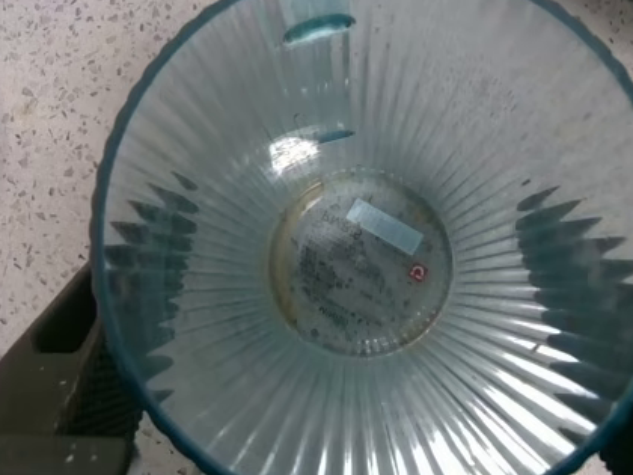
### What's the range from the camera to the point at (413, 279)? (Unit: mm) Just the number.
150

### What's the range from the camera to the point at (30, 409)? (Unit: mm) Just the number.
67

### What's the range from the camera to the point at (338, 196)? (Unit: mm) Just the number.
154

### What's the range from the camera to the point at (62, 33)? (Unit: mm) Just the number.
192

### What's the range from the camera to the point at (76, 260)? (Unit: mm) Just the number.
181

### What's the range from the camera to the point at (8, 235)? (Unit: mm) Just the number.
184

